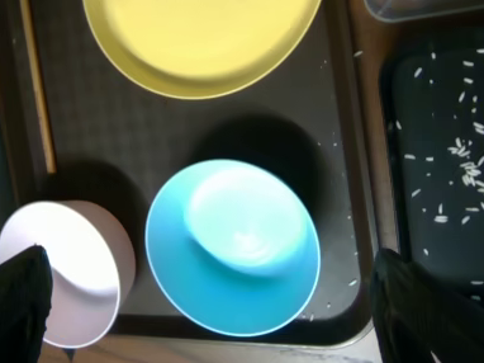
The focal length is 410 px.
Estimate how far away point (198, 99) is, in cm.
31.6
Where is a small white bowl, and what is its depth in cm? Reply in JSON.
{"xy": [86, 310], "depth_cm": 35.5}
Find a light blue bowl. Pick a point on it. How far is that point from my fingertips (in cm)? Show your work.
Where the fingertips would meet: pixel (204, 284), depth ≈ 9.5 cm
Light blue bowl: pixel (229, 236), depth ≈ 31.6 cm
Forward = object depth − fingertip depth = 31.6 − 9.5 = 22.1 cm
Right of the fingertips ≈ 1.9 cm
Down from the fingertips ≈ 4.5 cm
Total distance = √(forward² + right² + down²) = √(22.1² + 1.9² + 4.5²) = 22.6 cm
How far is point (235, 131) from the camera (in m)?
0.31
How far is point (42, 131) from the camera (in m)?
0.37
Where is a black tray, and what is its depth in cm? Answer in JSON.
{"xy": [131, 135], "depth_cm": 34.0}
